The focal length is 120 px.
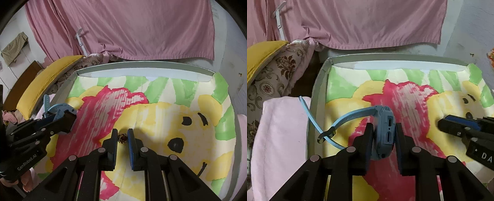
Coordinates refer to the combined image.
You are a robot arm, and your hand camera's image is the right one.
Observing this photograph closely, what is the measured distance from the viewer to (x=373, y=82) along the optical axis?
8.05 inches

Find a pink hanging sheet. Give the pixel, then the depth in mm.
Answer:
(353, 3), 722 mm

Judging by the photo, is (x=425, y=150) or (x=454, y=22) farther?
(x=454, y=22)

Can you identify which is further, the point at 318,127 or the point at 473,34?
the point at 473,34

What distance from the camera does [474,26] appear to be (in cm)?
62.6

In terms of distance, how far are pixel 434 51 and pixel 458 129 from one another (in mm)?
1356

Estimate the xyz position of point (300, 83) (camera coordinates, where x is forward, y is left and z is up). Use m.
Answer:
(0.743, 0.502, 0.113)

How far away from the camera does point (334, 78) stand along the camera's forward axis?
0.195 metres

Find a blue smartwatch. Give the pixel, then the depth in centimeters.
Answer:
[385, 132], 10.4 centimeters

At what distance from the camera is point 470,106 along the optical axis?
0.593 feet

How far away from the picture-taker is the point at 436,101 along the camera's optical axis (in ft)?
0.610

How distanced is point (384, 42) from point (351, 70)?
0.972 metres

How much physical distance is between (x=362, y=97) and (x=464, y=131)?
150mm

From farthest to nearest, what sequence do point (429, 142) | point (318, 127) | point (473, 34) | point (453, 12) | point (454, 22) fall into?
point (454, 22)
point (453, 12)
point (473, 34)
point (429, 142)
point (318, 127)

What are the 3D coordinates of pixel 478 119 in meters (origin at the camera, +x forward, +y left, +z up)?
(0.126, -0.163, -0.031)

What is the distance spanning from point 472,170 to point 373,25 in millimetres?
1107

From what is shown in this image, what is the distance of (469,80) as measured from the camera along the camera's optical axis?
227 millimetres

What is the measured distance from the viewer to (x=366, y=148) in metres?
0.085

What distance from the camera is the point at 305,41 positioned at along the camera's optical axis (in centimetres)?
68.3

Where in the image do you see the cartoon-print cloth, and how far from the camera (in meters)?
(401,97), 0.187 meters
